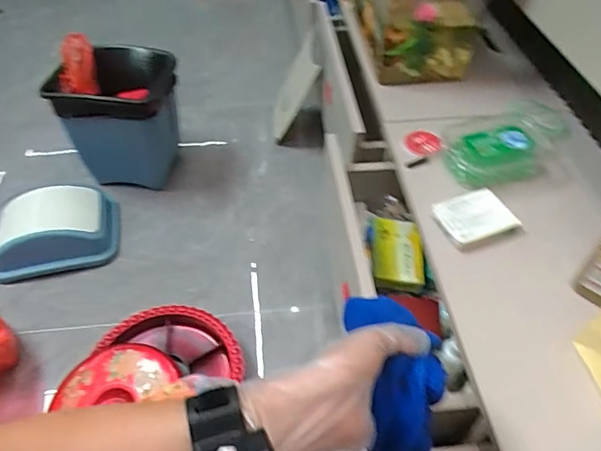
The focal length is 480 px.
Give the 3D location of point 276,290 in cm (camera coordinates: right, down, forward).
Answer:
(-5.4, 14.3, 104.4)

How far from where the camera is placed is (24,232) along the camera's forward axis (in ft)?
3.48

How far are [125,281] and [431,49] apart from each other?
82.7 cm

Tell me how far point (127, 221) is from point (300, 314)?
20.38 inches

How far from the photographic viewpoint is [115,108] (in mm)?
1109

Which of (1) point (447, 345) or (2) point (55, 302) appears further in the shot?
(2) point (55, 302)

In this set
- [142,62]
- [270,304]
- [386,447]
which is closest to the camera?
[386,447]

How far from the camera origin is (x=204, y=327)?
0.92 metres

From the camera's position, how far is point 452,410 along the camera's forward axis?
594 millimetres

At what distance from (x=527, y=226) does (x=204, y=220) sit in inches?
29.94

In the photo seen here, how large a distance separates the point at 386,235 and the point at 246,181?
0.57 metres

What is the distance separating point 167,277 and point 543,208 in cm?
76.3

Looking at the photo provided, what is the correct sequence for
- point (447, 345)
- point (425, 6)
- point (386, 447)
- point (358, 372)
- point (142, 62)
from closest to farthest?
point (358, 372) < point (386, 447) < point (447, 345) < point (425, 6) < point (142, 62)

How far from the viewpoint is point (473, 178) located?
0.75m

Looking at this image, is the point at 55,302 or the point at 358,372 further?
the point at 55,302

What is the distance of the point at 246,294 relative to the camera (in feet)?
3.41

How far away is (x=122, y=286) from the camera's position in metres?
1.07

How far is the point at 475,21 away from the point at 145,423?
38.14 inches

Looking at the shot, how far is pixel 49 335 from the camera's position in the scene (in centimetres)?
97.7

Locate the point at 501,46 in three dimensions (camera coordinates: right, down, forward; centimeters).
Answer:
(40.5, -36.1, 97.5)

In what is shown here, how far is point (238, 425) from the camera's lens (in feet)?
1.01

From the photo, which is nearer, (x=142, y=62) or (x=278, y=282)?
(x=278, y=282)

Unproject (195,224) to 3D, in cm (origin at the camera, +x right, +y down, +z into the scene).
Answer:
(-25.9, -0.2, 118.0)
